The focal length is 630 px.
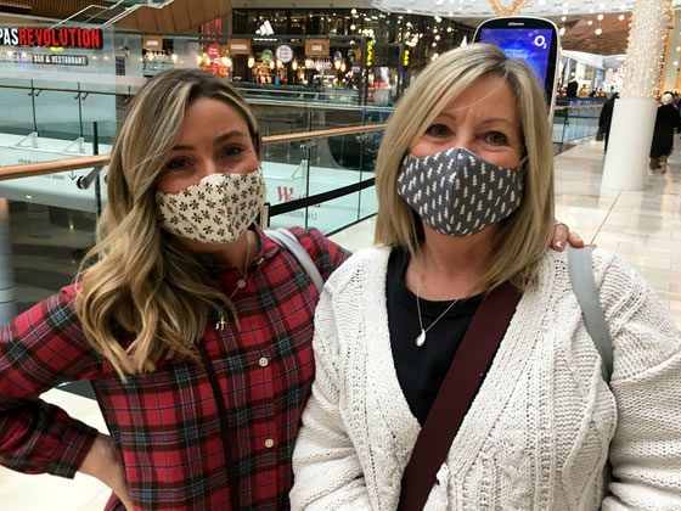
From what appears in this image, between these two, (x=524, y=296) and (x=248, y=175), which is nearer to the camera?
(x=524, y=296)

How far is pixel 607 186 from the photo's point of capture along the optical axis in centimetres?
1031

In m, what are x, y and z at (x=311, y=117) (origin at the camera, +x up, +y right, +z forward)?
(1.61, -0.33, 7.31)

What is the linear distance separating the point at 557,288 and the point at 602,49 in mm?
37839

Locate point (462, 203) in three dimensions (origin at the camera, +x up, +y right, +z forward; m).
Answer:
(0.09, 0.22, 1.12)

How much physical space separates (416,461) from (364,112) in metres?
7.76

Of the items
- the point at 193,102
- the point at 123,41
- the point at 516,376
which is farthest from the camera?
the point at 123,41

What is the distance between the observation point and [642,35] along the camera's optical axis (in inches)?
389

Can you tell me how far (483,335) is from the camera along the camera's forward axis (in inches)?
43.1

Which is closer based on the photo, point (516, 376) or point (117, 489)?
point (516, 376)

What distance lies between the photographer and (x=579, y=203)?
8729 millimetres

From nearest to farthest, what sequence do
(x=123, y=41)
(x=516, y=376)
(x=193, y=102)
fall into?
(x=516, y=376) → (x=193, y=102) → (x=123, y=41)

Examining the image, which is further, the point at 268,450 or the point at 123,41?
the point at 123,41

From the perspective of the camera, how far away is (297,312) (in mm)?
1378

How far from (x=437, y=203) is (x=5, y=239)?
350 cm

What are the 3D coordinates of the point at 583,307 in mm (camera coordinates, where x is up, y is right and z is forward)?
(-88, 413, 1064)

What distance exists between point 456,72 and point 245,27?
29.6 meters

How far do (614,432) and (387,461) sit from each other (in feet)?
1.29

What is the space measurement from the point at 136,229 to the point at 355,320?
463 millimetres

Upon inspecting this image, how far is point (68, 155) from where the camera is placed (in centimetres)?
788

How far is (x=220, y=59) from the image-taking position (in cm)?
2392

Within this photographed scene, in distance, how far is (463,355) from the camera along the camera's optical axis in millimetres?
1086

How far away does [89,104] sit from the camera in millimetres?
13529
